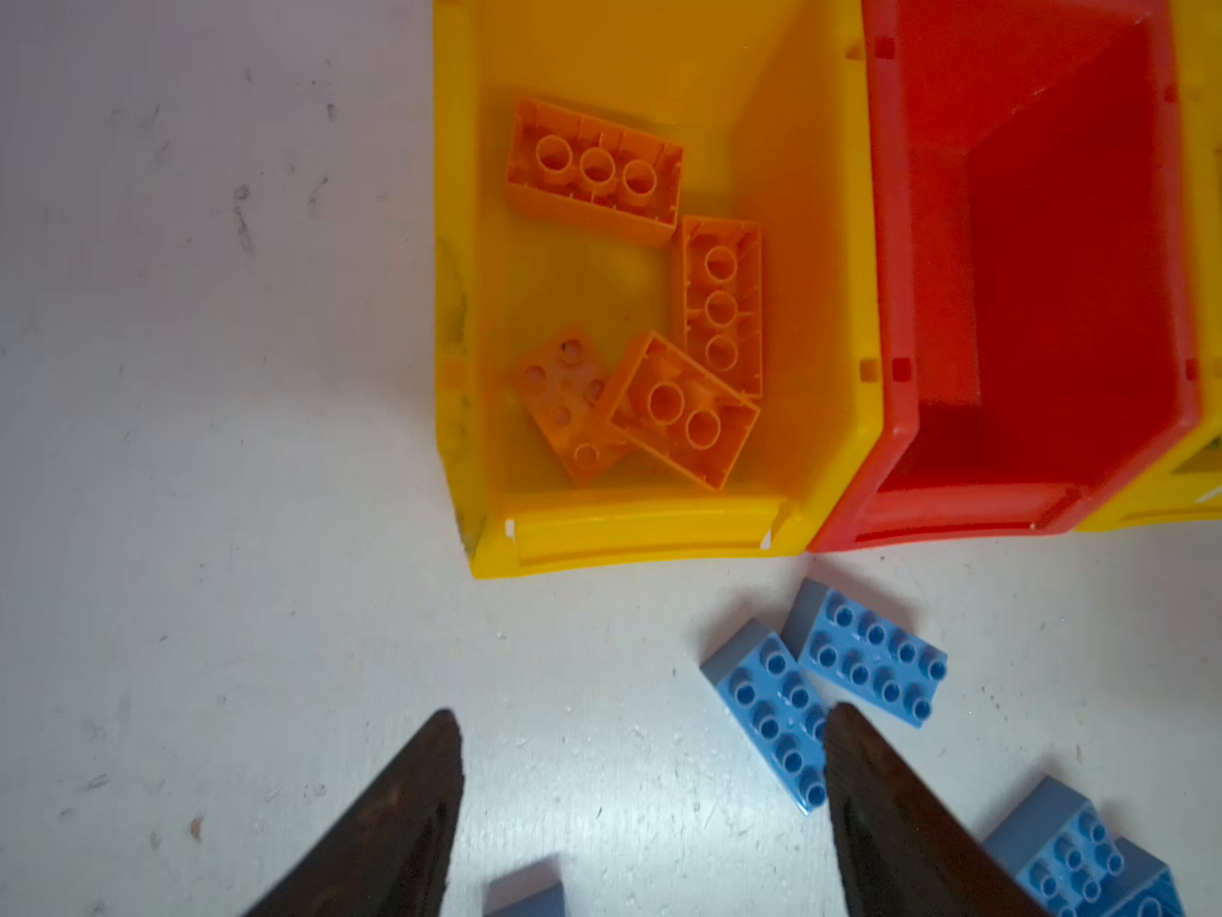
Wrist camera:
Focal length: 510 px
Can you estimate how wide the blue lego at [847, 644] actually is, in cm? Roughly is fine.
About 3 centimetres, judging by the image.
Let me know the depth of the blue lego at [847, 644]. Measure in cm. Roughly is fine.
It's roughly 21 centimetres from the lens.
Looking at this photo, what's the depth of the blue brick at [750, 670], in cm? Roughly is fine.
20 centimetres, roughly.
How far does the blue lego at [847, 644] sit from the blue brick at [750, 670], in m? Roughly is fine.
Just about 0.04 metres.
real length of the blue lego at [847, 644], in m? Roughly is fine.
It's 0.07 metres long.
